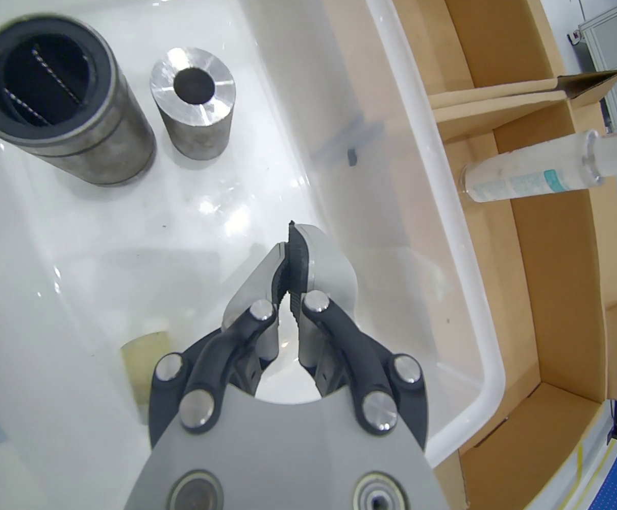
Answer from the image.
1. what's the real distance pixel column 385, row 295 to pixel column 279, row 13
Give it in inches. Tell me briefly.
Looks like 7.6 inches.
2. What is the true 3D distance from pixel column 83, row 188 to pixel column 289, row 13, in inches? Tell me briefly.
~6.4 inches
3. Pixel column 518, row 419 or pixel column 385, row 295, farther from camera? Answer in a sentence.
Pixel column 518, row 419 is more distant.
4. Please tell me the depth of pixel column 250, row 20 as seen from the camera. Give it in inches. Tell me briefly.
About 6.1 inches from the camera.
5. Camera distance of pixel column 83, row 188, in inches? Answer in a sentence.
It's about 5.1 inches away.
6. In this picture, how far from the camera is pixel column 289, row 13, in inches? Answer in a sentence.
I'd estimate 5.3 inches.
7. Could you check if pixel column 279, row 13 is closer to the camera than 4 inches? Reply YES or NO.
NO
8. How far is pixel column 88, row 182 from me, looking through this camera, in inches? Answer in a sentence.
It's roughly 5.2 inches from the lens.
